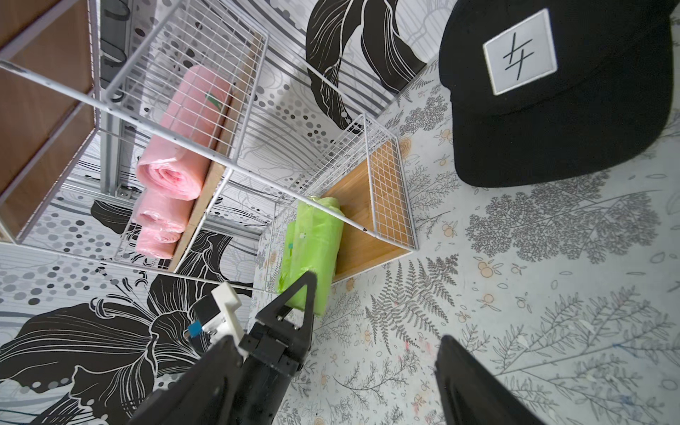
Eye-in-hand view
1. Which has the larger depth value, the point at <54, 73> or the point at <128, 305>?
point at <128, 305>
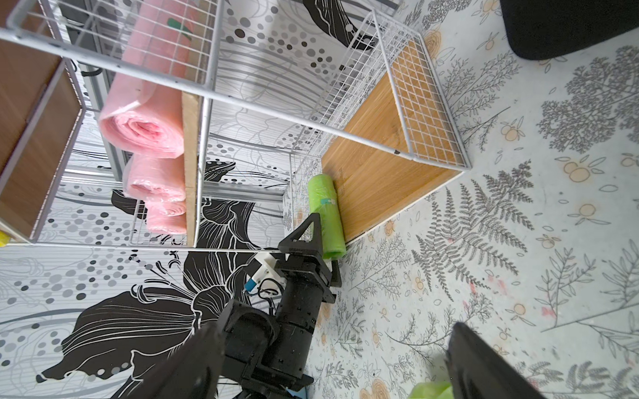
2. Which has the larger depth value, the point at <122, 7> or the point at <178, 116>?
point at <122, 7>
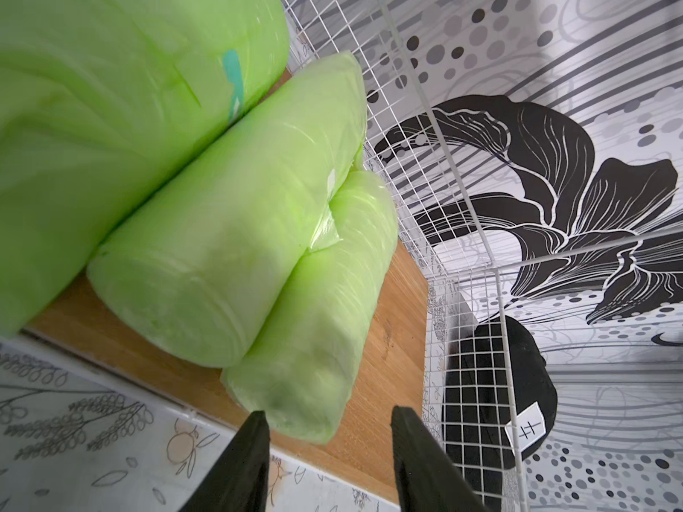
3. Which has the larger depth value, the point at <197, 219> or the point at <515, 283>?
point at <515, 283>
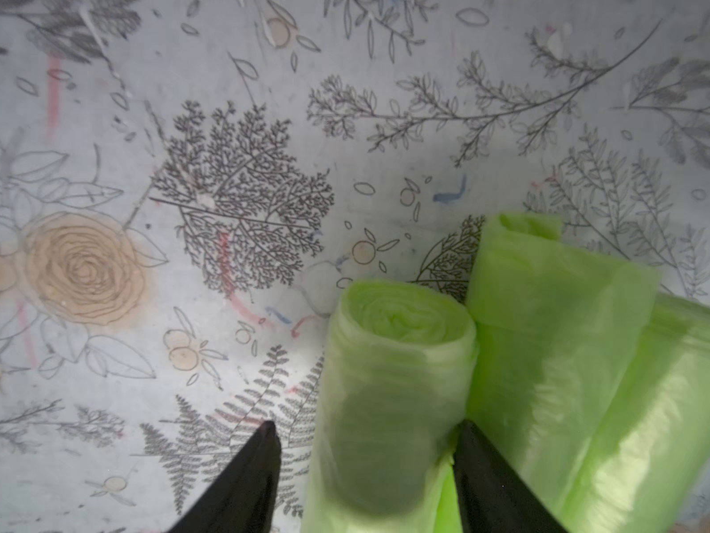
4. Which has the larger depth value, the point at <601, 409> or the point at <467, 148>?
point at <467, 148>
